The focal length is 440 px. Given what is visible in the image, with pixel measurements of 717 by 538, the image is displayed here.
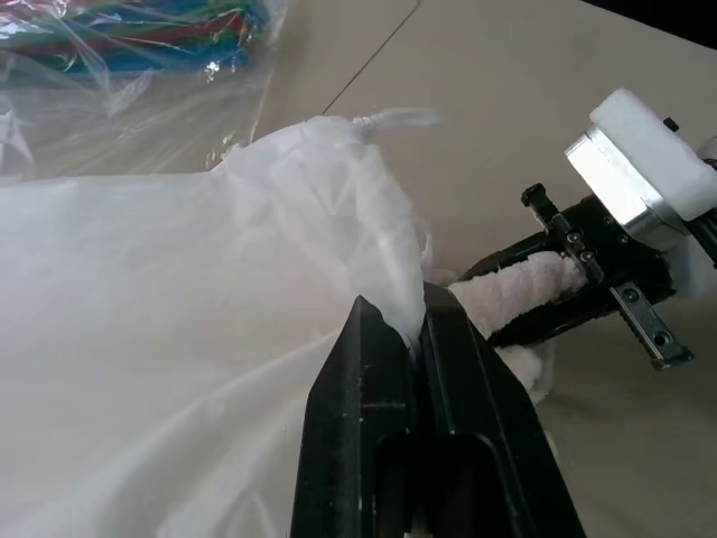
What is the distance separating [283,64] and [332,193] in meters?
0.26

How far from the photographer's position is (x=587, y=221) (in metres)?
0.17

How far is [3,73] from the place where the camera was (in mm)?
225

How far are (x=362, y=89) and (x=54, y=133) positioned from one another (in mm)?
198

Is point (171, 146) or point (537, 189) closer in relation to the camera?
point (537, 189)

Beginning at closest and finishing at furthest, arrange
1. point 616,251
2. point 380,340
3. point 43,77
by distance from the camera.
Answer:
1. point 380,340
2. point 616,251
3. point 43,77

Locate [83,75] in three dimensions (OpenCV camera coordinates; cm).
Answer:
(-16.0, -11.3, 25.3)

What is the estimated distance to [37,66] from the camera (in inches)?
9.33

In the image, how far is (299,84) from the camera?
316 mm

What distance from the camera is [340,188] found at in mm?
106

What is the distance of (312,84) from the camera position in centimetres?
31.8

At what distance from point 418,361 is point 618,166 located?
0.334ft

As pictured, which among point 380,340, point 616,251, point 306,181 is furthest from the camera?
point 616,251

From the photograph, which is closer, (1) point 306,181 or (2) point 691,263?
(1) point 306,181

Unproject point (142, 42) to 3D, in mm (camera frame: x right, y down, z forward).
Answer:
(-133, -141, 269)

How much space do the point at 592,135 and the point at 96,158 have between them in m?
0.23

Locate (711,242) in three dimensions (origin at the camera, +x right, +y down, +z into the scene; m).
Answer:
(0.102, -0.008, 0.126)

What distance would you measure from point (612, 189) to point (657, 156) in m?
0.01

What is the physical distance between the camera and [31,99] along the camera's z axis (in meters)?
0.23

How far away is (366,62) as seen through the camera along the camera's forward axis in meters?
0.34

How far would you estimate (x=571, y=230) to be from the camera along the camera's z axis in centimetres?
16.8

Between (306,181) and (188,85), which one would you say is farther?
(188,85)

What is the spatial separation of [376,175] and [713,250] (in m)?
0.10
